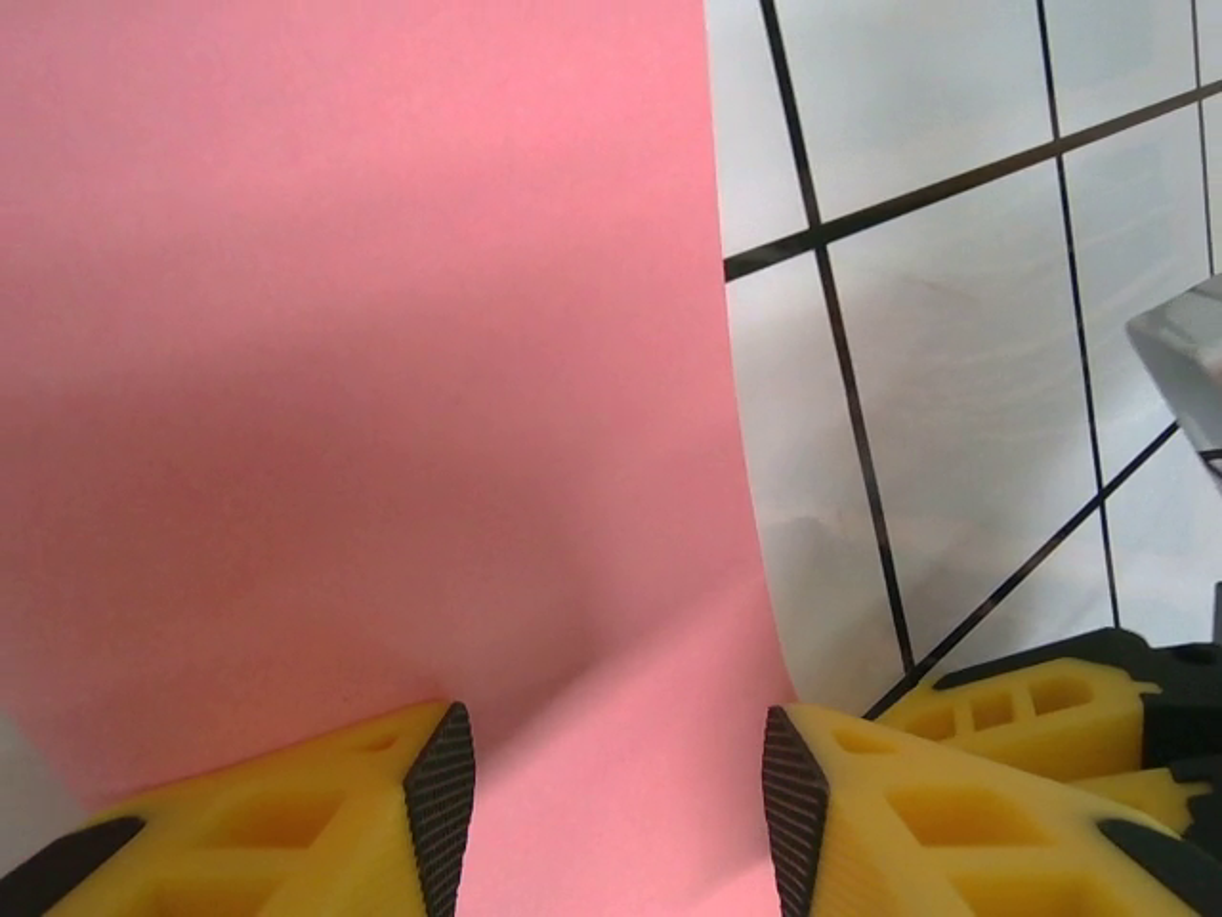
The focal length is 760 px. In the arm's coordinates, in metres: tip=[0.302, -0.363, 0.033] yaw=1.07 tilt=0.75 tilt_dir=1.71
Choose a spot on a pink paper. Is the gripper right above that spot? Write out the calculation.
Pink paper: pixel (371, 428)
Spot straight below the gripper: (547, 699)
Gap right in the picture ≈ -0.026 m
Gap up in the picture ≈ 0.038 m
Picture right, in the arm's axes = (cos(yaw), sin(yaw)) = (cos(1.07), sin(1.07)) = (0.480, 0.877)
Picture up, in the arm's axes = (-sin(yaw), cos(yaw)) = (-0.877, 0.480)
Move = gap right × picture right + gap up × picture up = -0.026 × (0.480, 0.877) + 0.038 × (-0.877, 0.480) = (-0.046, -0.005) m
Target = tip + move = (0.302, -0.363) + (-0.046, -0.005) = (0.256, -0.368) m
Distance to move = √((-0.046)² + (-0.005)²) = 0.046 m
Lined up (within 0.02 m)? 0.046 ≥ 0.02, so no
